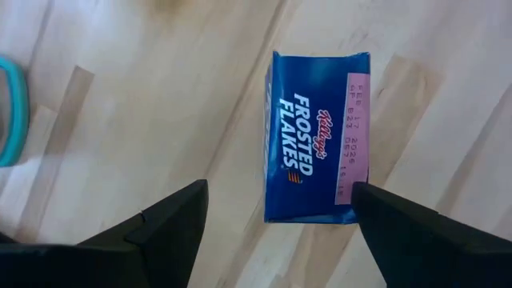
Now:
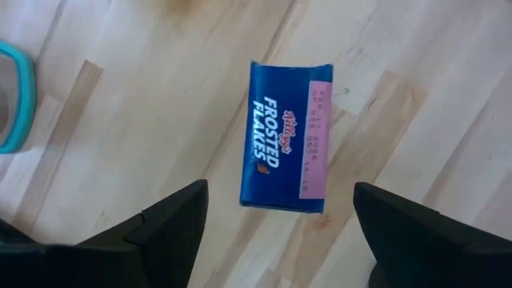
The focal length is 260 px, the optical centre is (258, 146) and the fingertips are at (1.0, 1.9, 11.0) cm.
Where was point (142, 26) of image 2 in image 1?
[131, 26]
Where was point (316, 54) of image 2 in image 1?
[317, 42]
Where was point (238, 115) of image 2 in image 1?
[235, 114]
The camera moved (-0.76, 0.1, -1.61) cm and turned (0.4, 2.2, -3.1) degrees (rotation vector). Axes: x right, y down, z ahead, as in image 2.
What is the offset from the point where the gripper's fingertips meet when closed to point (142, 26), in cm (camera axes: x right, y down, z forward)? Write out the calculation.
Match in image 1: (131, 26)
Lens distortion: small
Without the rotation = (131, 26) rotated by (-0.4, -2.2, 3.1) degrees = (126, 19)
Disparity in x = 126 - 142 = -16 px
Pixels from centre = 126 - 258 = -132 px
Depth = (focal length * move right - pixels from centre * move ahead) / disparity = (260 * (-0.76) - (-132) * (-1.61)) / (-16) = (-197.6 - 212.52) / (-16) = -410.12 / (-16) = 25.6 cm
Right of the camera: about -11.6 cm
Down from the camera: about -12.0 cm
From the fingertips = (right, down, depth) - fingertips = (-11.6, -12.0, 25.6) - (1.0, 1.9, 11.0) = (-12.6, -13.9, 14.6) cm
If I closed now, would that point be between the fingertips? no
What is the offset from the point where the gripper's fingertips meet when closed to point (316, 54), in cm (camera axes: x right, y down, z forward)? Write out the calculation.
Match in image 1: (317, 42)
Lens distortion: small
Without the rotation = (317, 42) rotated by (-0.4, -2.2, 3.1) degrees = (312, 48)
Disparity in y = 48 - 54 = -6 px, too small to triangulate
Estimated depth: about 23.4 cm
Right of the camera = (x - centre x) * depth / focal length = (316 - 258) * 23.4 / 260 = 5.2 cm
Down from the camera = (y - centre y) * depth / focal length = (54 - 146) * 23.4 / 260 = -8.3 cm
From the fingertips = (right, down, depth) - fingertips = (5.2, -8.3, 23.4) - (1.0, 1.9, 11.0) = (4.2, -10.2, 12.4) cm
If I closed now, would that point be between the fingertips? no
